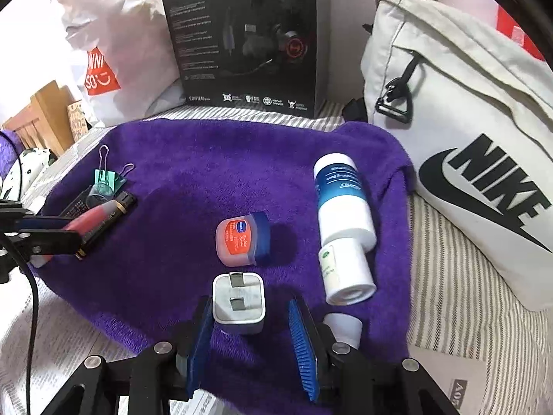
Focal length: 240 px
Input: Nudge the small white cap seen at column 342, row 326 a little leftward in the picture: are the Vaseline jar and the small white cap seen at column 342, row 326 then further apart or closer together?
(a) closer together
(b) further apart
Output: a
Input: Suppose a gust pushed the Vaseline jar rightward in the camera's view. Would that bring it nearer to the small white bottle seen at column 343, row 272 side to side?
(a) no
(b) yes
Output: b
